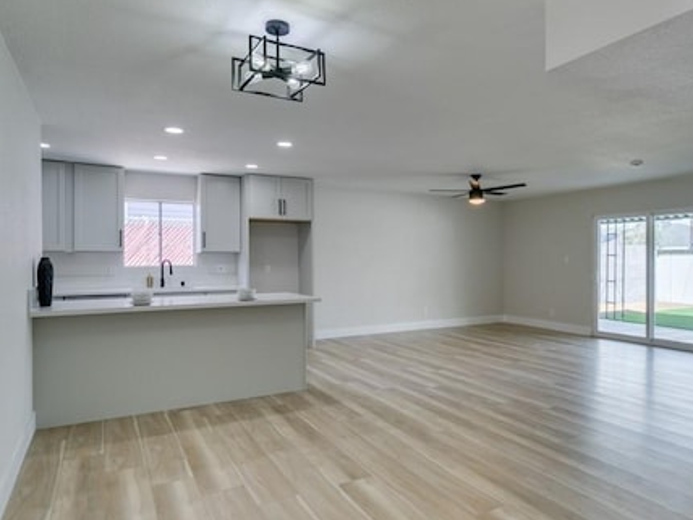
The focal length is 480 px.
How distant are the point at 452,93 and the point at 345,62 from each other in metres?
0.90

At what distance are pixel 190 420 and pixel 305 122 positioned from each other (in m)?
2.66

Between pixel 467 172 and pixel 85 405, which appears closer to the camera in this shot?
pixel 85 405

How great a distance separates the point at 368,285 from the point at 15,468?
5863 millimetres

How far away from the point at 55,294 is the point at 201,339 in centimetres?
254

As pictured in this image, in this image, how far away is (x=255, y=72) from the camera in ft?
7.17

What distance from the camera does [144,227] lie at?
6.67 meters

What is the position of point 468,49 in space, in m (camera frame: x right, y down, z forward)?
(0.67, -1.15, 2.56)

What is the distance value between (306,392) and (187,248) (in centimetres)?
323

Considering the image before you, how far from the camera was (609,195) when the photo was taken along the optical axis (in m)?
7.76

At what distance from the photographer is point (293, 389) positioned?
486 cm

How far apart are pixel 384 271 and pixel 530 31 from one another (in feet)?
20.5

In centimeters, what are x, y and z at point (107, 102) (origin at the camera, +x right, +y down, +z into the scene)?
(-178, -118, 359)

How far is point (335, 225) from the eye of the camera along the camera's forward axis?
313 inches

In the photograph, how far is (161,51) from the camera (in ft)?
8.76

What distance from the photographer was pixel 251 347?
469cm

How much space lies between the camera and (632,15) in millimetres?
1798

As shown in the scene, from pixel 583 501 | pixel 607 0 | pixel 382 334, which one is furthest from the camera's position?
pixel 382 334

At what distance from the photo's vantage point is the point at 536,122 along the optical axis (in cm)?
395

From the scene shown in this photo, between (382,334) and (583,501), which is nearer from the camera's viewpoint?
(583,501)

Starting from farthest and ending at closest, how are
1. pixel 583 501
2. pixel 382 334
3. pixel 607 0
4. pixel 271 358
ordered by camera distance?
1. pixel 382 334
2. pixel 271 358
3. pixel 583 501
4. pixel 607 0

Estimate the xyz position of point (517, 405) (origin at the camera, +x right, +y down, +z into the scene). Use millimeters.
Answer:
(1558, 1320, 4315)

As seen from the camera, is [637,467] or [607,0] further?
[637,467]
